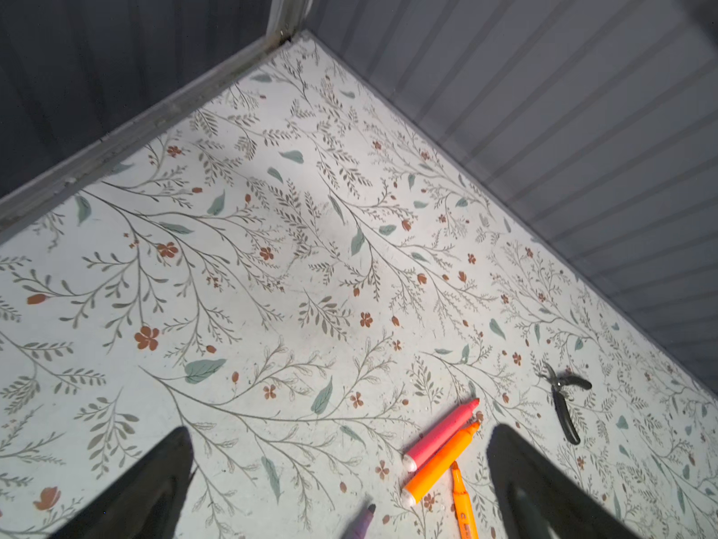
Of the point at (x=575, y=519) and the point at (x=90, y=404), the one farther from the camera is the point at (x=90, y=404).
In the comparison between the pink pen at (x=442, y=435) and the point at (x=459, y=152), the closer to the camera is the pink pen at (x=442, y=435).
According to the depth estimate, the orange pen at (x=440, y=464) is 30.6 centimeters from the camera.
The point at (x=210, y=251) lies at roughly 28.6 centimeters from the camera.
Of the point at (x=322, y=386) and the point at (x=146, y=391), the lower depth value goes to the point at (x=146, y=391).
